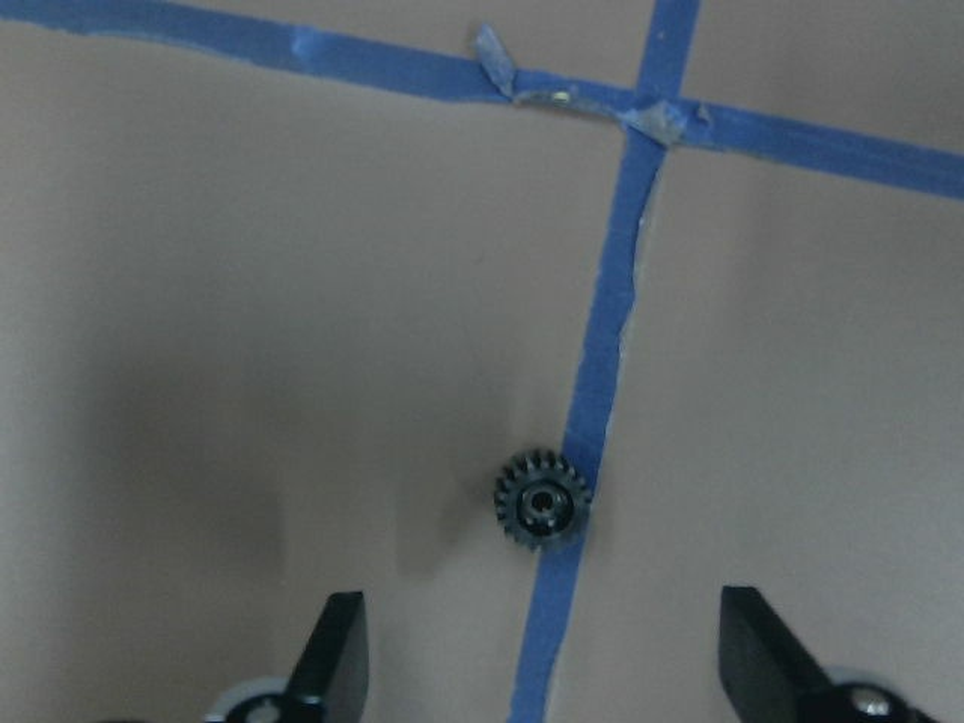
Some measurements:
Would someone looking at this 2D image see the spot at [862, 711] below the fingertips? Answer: Yes
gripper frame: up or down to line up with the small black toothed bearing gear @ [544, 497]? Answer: up
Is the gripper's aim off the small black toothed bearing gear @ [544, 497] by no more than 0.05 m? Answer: Yes
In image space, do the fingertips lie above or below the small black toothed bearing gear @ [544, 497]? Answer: Below
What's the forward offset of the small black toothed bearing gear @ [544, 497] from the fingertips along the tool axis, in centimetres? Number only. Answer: 1.1
